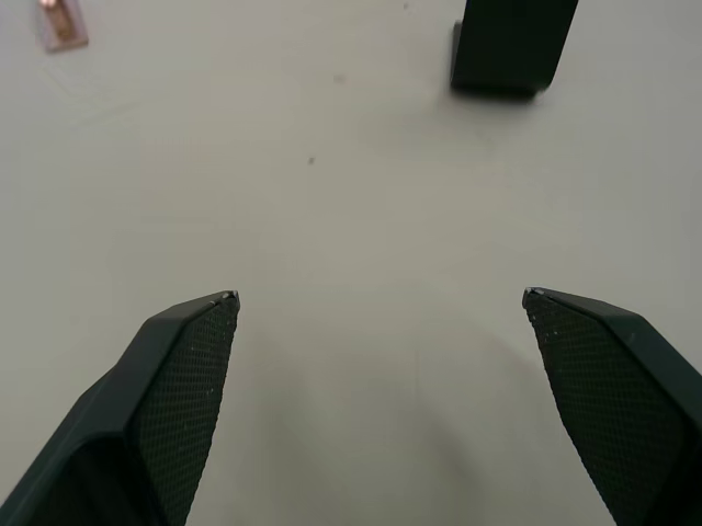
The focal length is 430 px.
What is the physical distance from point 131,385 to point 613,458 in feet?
0.252

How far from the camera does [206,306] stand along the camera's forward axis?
0.086 m

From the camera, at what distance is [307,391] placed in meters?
0.125

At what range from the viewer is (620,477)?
6.9 centimetres

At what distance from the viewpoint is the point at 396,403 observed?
12.8 centimetres

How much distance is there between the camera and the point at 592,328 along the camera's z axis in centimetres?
7.6

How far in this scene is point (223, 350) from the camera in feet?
0.308

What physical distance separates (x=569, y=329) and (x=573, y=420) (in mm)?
17

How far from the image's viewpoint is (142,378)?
62 millimetres

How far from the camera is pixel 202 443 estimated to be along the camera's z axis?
0.077 metres

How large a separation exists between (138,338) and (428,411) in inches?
3.34

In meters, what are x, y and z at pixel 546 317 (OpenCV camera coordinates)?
(0.043, 0.012, 0.094)

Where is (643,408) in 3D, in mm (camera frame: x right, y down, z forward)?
(44, 22, 64)

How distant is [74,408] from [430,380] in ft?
0.319

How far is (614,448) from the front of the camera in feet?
0.229

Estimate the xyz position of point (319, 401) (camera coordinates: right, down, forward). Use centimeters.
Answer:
(-0.8, 4.0, 12.4)
